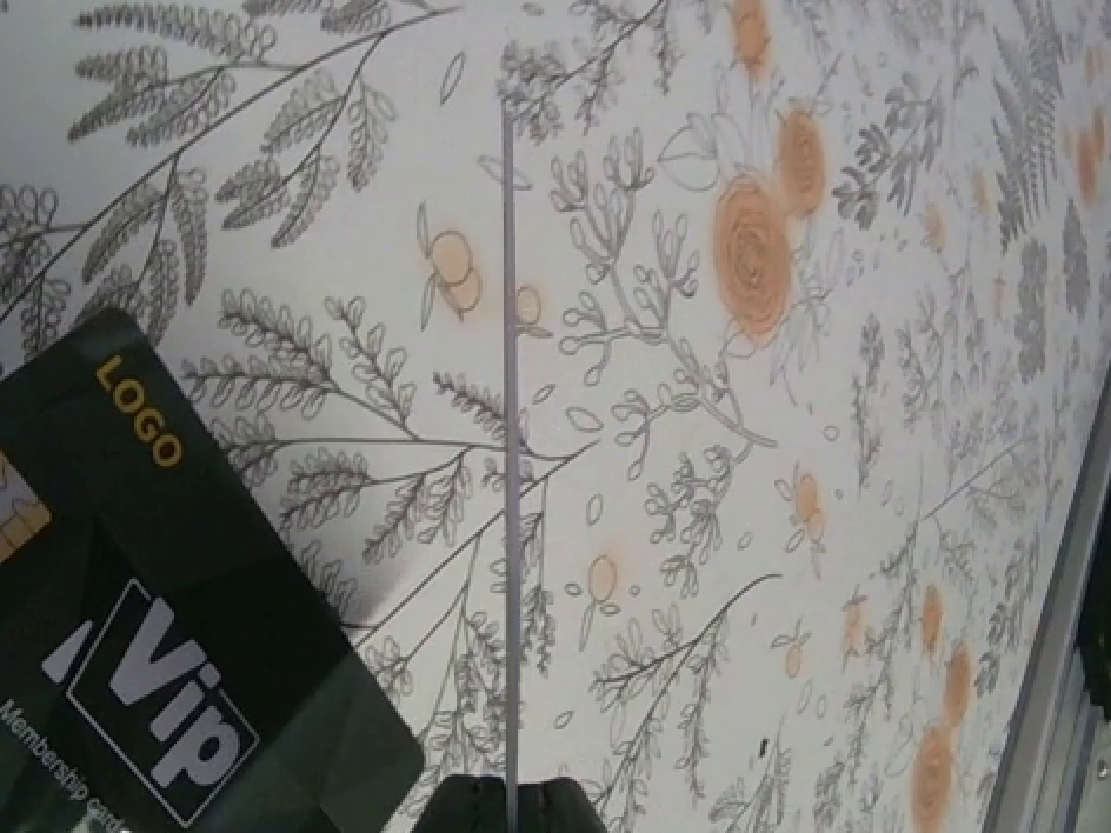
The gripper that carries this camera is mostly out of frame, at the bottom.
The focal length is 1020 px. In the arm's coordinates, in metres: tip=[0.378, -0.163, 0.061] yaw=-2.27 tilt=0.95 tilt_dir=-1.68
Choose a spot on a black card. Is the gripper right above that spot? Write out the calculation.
Black card: pixel (55, 690)
Where the gripper would land: (198, 743)
Gap right in the image: about -0.020 m
Gap up in the image: about 0.010 m
Image right, in the arm's axes = (cos(yaw), sin(yaw)) = (cos(-2.27), sin(-2.27)) = (-0.644, -0.765)
Image up, in the arm's axes = (-sin(yaw), cos(yaw)) = (0.765, -0.644)
Move = gap right * image right + gap up * image up = -0.020 * (-0.644, -0.765) + 0.010 * (0.765, -0.644) = (0.021, 0.009) m
Goal = tip + move = (0.378, -0.163) + (0.021, 0.009) = (0.399, -0.154) m
Length of the move = sqrt(0.021^2 + 0.009^2) = 0.023 m
Lined up (within 0.02 m)? 0.023 >= 0.02, so no
